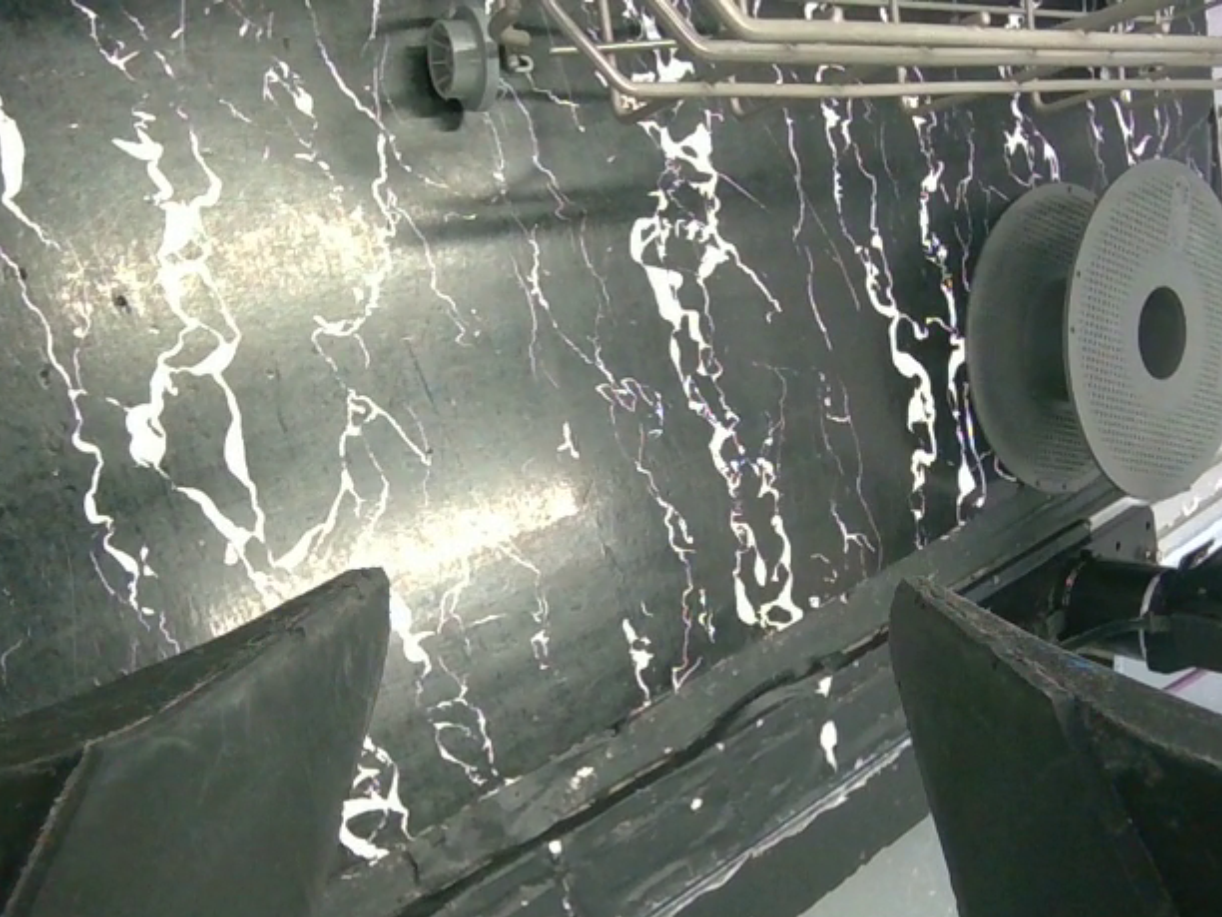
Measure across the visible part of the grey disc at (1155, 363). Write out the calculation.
True size ≈ 19.5 cm
Opposite edges: (1155, 160), (1155, 498)
Size in the image = 498 − 160 = 338 px
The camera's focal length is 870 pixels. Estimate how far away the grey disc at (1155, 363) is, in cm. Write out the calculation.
Distance = focal length × true size ÷ size in the image = 870 × 19.5 ÷ 338 = 50.2 cm
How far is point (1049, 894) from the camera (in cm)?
9.1
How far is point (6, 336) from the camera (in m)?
0.27
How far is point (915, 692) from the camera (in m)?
0.14
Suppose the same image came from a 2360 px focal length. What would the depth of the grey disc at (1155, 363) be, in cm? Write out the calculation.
Distance = focal length × true size ÷ size in the image = 2360 × 19.5 ÷ 338 = 136.2 cm
